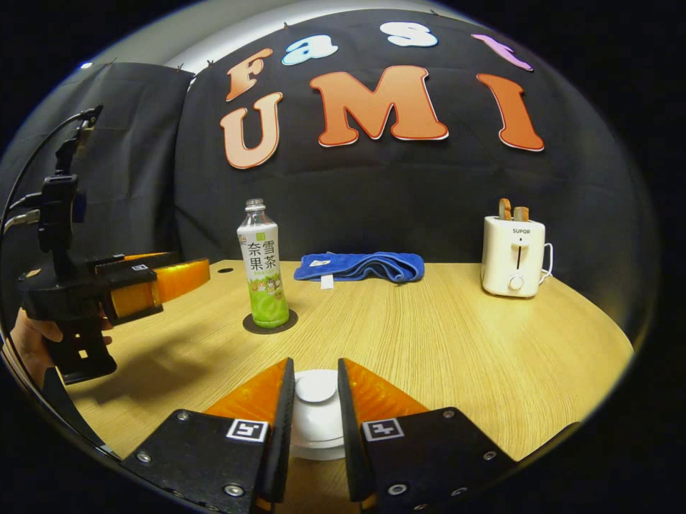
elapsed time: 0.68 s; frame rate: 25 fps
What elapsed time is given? 0.68 s
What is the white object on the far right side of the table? A toaster
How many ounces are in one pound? 16 ounces
So how far away from us is the spot at (279, 105) in this picture? Give it in cm. Round it. 62 cm.
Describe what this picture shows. A gripper reaches toward a round white object on a table that also holds a bottled drink, a folded blue cloth and a toaster, with a second gripper held at the left and colorful letters on a black backdrop.
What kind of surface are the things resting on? They are resting on a light wood-grain table.
the depth at the spot at (235, 188)? Give it in cm. Round it. 75 cm.
Say which is nearer to the lens: the spot at (449, 237) or the point at (316, 400). The point at (316, 400).
Tell me if the wooden table at (461, 343) is nearer to the camera than 60 cm. Return a boolean. True
